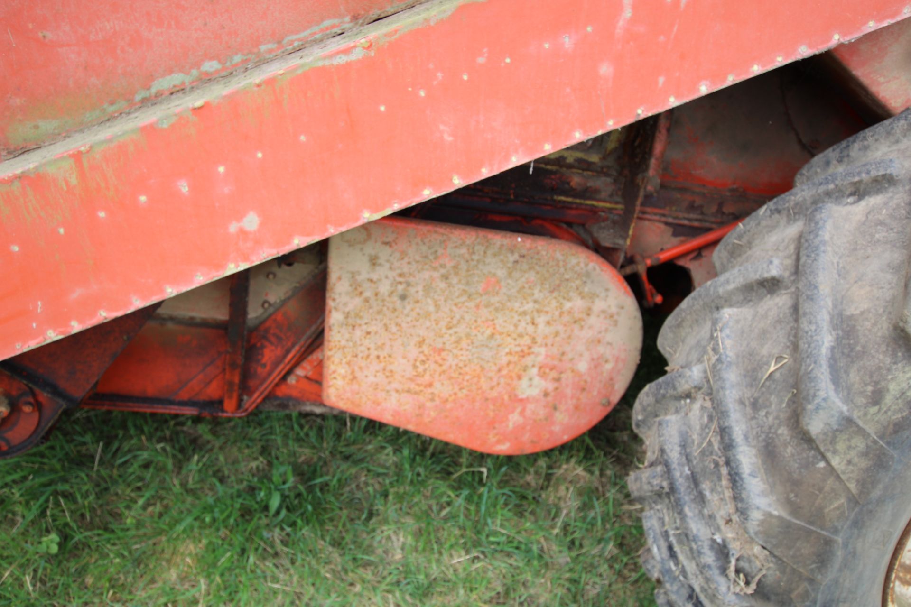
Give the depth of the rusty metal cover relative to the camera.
7.6 feet
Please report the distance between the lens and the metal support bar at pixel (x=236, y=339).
8.0 feet
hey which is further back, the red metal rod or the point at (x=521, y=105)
The red metal rod
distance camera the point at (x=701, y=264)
7.9 feet
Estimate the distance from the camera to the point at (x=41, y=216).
5.7 feet
